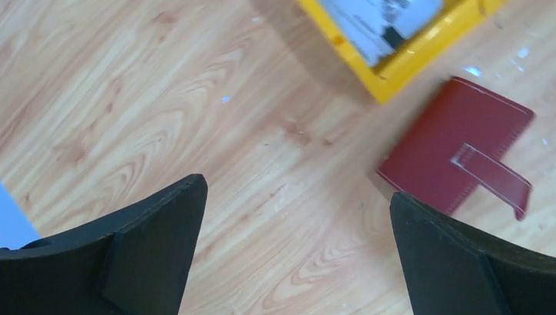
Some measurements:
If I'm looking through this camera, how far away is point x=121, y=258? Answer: About 8.6 cm
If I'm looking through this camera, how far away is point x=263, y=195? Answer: About 33.7 cm
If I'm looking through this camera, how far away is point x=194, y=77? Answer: About 34.3 cm
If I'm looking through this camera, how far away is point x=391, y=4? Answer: About 27.0 cm
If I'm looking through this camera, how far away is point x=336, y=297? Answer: About 32.9 cm
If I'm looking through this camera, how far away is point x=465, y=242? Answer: About 8.5 cm
